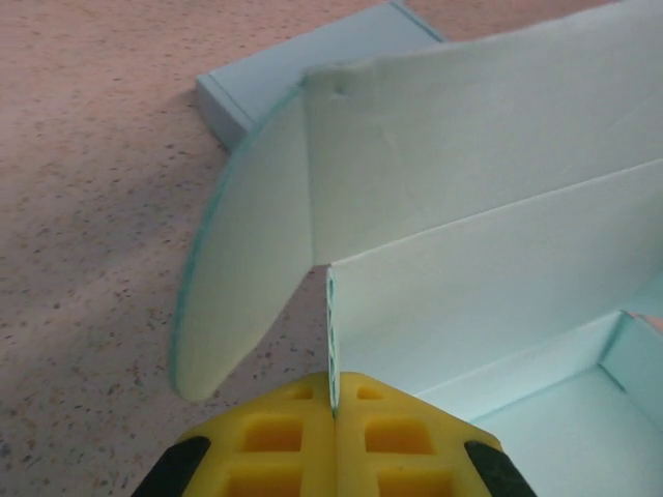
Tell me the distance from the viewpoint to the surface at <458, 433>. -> 6.5 centimeters
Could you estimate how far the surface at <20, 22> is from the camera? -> 28.1 centimeters
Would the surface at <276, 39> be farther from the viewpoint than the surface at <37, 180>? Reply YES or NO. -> YES
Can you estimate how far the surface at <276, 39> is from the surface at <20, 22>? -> 17.8 centimeters
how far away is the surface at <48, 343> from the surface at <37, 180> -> 9.7 centimeters
